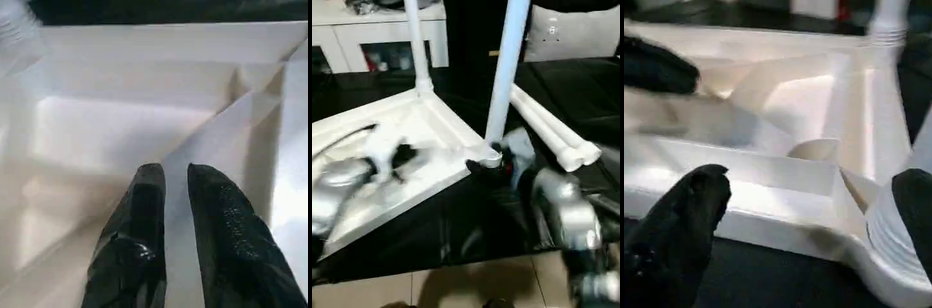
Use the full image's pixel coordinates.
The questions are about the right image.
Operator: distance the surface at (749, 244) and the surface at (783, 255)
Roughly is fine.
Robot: 3 centimeters
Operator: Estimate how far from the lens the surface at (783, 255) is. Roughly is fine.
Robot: 21 centimeters
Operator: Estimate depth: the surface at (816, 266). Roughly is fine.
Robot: 20 centimeters
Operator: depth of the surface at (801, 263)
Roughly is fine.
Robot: 21 centimeters
